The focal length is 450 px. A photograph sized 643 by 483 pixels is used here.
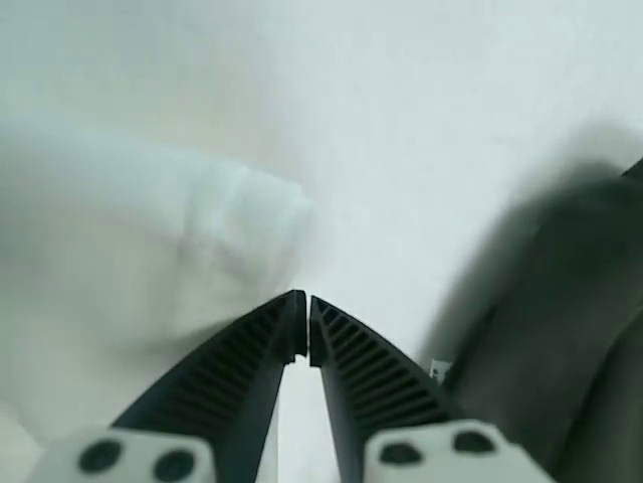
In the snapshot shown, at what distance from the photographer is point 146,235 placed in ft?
0.426

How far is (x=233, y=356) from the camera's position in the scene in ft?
0.331

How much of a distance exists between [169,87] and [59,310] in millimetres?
72

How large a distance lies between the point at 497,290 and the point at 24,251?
0.456 feet

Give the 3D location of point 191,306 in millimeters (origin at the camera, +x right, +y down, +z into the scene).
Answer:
(-42, 19, 136)

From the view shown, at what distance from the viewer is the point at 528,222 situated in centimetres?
13.7

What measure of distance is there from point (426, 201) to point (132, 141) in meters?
0.084

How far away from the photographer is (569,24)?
12.6 centimetres

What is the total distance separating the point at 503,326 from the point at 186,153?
0.329 ft

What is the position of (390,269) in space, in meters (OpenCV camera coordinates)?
(0.018, 0.008, 0.137)

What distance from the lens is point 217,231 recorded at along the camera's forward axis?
13.0cm

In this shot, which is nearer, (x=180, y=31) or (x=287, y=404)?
(x=180, y=31)

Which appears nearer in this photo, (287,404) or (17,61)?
(17,61)

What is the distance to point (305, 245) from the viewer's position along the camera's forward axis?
13.3 cm

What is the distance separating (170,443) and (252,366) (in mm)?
27

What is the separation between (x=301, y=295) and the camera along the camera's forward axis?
0.132 meters

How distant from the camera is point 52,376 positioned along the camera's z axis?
13.7 centimetres

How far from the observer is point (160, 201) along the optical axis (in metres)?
0.128

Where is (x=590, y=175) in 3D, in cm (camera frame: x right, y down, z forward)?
(7.7, -2.0, 13.5)

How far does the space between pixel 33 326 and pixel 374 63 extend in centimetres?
12.3
